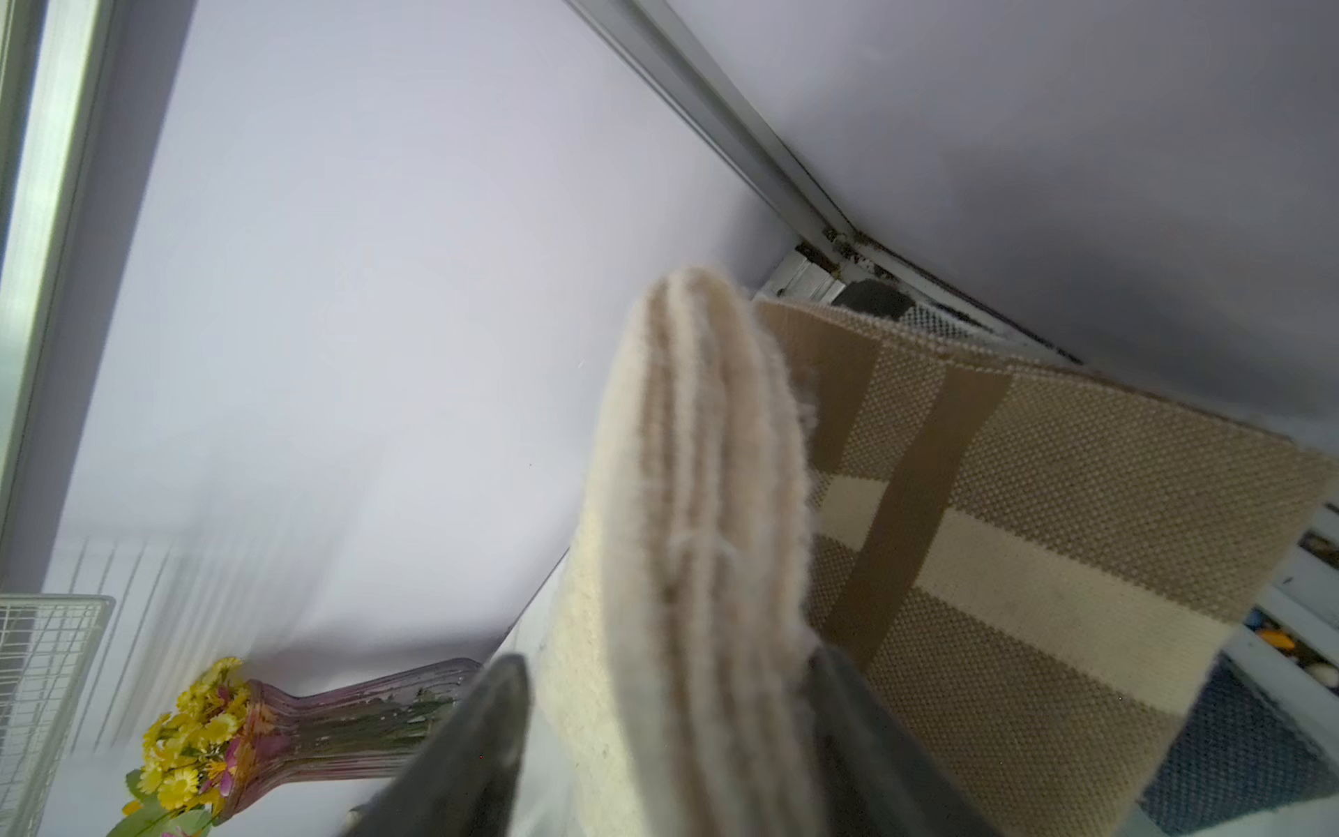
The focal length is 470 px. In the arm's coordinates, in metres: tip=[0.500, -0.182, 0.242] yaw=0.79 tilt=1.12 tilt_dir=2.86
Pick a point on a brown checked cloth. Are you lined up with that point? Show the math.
Brown checked cloth: at (1057, 527)
Going straight down, the gripper lands at: (663, 678)
Offset right in the picture ≈ 0.058 m
Offset up in the picture ≈ 0.042 m
Picture right, in the arm's axes = (cos(yaw), sin(yaw)) = (cos(0.79), sin(0.79)) = (0.704, 0.710)
Picture up, in the arm's axes = (-sin(yaw), cos(yaw)) = (-0.710, 0.704)
Move = offset right × picture right + offset up × picture up = 0.058 × (0.704, 0.710) + 0.042 × (-0.710, 0.704) = (0.011, 0.071) m
Target = tip + move = (0.500, -0.182) + (0.011, 0.071) = (0.511, -0.111) m
Length of the move = √(0.011² + 0.071²) = 0.072 m
Lined up (within 0.02 m)? 0.072 ≥ 0.02, so no
